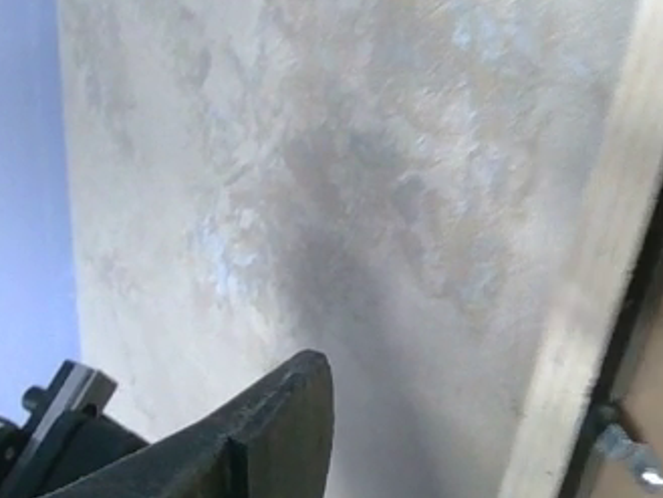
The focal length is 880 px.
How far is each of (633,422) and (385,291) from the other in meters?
0.102

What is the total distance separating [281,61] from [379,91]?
6.0cm

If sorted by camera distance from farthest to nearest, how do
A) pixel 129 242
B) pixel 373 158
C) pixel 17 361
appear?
pixel 17 361
pixel 129 242
pixel 373 158

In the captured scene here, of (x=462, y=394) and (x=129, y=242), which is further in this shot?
(x=129, y=242)

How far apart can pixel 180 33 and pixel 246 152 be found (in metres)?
0.069

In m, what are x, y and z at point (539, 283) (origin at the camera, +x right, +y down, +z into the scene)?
(0.046, 0.008, 0.192)

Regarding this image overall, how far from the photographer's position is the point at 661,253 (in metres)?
0.147

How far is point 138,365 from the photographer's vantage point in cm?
48.5

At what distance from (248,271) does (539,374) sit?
17.9 centimetres

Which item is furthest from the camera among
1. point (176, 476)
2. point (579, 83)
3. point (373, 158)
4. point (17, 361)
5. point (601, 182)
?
point (17, 361)

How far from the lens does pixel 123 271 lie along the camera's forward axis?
481 millimetres

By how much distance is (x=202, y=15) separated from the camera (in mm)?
339

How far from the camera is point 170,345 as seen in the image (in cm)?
43.4

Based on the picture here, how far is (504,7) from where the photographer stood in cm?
19.0

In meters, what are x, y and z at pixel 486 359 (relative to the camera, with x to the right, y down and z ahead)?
(0.039, 0.027, 0.214)

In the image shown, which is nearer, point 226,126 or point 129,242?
point 226,126

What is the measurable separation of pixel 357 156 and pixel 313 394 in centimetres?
13.0

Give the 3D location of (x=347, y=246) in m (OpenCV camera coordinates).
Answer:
(0.006, 0.000, 0.268)

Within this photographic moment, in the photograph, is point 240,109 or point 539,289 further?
point 240,109

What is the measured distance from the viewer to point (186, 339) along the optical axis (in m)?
0.413

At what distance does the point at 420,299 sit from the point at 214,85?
0.142m

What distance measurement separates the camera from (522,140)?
0.190 m

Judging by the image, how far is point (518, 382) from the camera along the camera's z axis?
0.667ft
